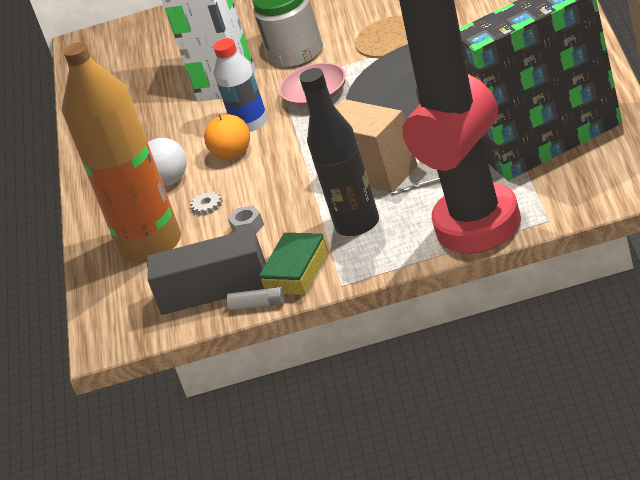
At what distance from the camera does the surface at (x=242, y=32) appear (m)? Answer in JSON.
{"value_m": 3.08}
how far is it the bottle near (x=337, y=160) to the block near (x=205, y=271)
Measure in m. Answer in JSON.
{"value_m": 0.22}
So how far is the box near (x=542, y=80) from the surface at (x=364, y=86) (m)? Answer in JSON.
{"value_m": 0.37}
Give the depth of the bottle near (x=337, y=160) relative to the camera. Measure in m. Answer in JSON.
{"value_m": 2.66}
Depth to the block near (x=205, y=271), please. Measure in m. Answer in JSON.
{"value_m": 2.67}
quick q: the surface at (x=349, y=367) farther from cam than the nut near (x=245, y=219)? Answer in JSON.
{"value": true}
